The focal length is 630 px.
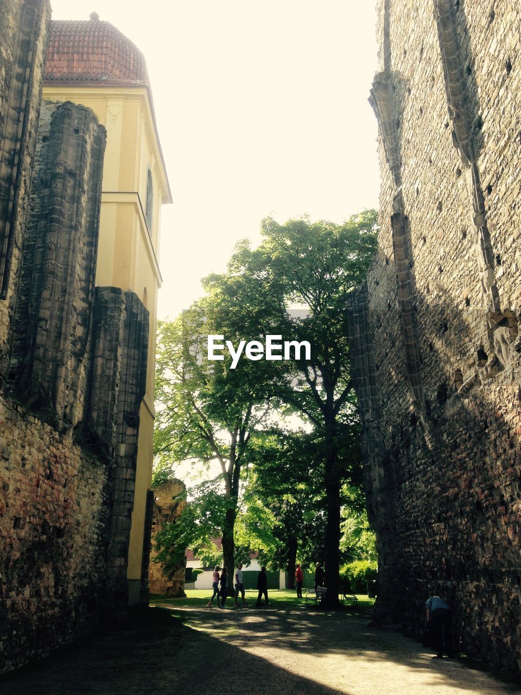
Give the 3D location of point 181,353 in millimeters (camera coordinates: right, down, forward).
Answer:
(-3329, 263, 26562)

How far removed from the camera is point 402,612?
1303 cm

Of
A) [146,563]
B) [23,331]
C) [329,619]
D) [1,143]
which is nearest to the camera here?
[1,143]

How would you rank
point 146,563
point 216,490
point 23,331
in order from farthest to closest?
point 216,490
point 146,563
point 23,331

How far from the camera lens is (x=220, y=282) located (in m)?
23.1

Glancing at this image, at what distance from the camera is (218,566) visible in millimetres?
20141

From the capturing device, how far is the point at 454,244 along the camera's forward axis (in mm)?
9547

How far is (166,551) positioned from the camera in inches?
851

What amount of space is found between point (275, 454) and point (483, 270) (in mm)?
13312

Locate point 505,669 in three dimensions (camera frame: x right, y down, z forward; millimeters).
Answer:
(2893, 3802, 7438)

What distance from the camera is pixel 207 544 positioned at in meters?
23.4

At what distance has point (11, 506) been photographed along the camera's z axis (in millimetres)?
7824

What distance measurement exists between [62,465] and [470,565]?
247 inches

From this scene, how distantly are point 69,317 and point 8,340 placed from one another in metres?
2.64

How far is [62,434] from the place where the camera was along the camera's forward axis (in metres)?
9.89

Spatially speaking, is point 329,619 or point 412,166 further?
point 329,619

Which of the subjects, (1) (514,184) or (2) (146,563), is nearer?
(1) (514,184)

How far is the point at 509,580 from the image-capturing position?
754 centimetres

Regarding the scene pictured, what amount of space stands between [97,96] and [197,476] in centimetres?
1488

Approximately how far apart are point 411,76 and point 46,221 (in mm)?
7372

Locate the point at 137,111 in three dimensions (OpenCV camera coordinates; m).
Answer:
(-3.93, -7.50, 20.05)

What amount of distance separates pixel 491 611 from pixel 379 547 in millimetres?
6612

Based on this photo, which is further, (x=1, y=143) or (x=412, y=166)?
(x=412, y=166)
